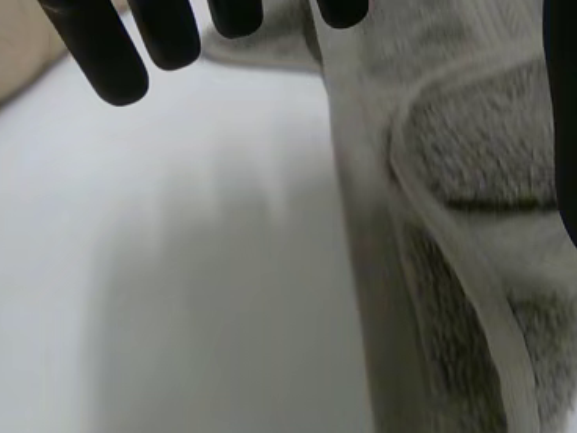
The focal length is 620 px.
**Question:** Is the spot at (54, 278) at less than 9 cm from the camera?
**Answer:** No.

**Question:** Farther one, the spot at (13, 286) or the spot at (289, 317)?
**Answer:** The spot at (13, 286).

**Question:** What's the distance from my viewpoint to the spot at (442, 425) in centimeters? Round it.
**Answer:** Approximately 15 cm.

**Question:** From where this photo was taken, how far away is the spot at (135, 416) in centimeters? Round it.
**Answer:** Approximately 17 cm.

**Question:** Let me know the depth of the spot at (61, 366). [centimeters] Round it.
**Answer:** Approximately 19 cm.

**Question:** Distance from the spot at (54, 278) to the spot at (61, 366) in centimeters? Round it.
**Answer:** Approximately 4 cm.

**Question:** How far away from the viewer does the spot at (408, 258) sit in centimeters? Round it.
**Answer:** Approximately 18 cm.

